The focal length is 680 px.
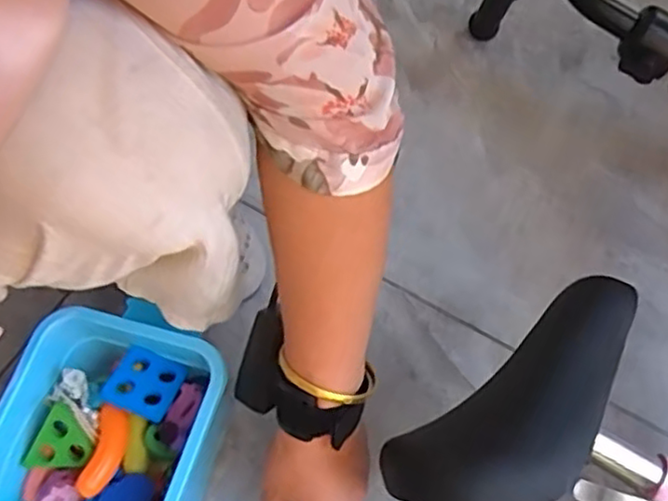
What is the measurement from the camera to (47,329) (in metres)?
0.49

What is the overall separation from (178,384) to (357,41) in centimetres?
30.3

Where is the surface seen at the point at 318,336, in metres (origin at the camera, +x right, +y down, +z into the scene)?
(-0.009, 0.049, 0.383)

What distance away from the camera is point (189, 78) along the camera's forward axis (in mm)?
271

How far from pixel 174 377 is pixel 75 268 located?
222 millimetres

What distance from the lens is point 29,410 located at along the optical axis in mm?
500

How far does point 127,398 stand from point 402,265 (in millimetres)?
252

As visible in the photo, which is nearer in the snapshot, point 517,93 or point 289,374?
point 289,374

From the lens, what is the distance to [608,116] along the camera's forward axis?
64.6 centimetres

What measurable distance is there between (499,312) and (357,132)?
12.39 inches

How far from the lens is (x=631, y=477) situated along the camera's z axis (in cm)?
40.4

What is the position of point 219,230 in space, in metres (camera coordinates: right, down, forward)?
(-0.050, -0.009, 0.302)

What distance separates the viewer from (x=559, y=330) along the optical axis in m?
0.42

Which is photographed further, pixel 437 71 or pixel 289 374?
pixel 437 71

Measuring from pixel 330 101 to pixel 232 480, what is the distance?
0.36m

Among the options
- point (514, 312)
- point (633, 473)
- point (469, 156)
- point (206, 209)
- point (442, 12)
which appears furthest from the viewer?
point (442, 12)

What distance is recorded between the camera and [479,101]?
659 millimetres

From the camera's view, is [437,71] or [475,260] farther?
[437,71]

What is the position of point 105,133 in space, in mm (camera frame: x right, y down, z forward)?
(-80, -41, 244)

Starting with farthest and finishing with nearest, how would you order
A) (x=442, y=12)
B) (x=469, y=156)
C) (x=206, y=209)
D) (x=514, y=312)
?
(x=442, y=12), (x=469, y=156), (x=514, y=312), (x=206, y=209)

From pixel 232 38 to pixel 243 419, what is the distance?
14.96 inches

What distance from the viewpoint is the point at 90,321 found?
493 millimetres

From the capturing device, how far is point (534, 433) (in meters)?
0.37
